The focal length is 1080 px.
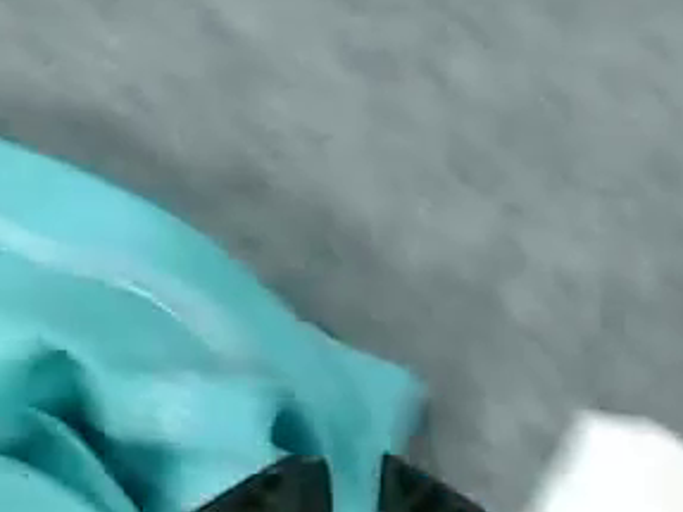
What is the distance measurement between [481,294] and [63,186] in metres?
0.081

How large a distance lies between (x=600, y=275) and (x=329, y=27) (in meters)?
0.071

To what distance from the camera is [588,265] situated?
212 mm

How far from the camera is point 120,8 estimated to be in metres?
0.203

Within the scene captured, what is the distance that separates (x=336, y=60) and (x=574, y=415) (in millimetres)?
84

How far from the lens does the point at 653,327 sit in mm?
214

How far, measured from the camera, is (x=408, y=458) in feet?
0.699

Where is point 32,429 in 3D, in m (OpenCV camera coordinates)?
(-0.055, 0.031, 0.193)

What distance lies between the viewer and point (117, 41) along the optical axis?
0.204 m

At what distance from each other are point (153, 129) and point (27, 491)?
0.228 ft

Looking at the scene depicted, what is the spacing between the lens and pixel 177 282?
0.615ft

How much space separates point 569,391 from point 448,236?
0.040 metres

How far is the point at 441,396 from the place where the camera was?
21.3cm

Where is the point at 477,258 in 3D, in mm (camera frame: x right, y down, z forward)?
(27, 0, 211)

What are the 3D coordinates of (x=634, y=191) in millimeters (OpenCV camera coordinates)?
(58, -13, 212)

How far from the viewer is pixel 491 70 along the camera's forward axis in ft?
0.682

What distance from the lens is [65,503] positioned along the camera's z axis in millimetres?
193

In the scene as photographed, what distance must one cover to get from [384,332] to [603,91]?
63 millimetres
